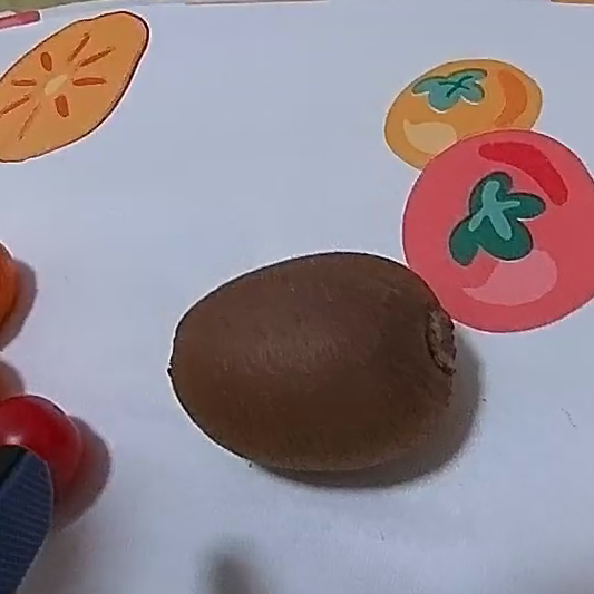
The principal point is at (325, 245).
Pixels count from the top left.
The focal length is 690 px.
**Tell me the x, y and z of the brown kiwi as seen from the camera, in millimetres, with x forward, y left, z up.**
(137, 2, -21)

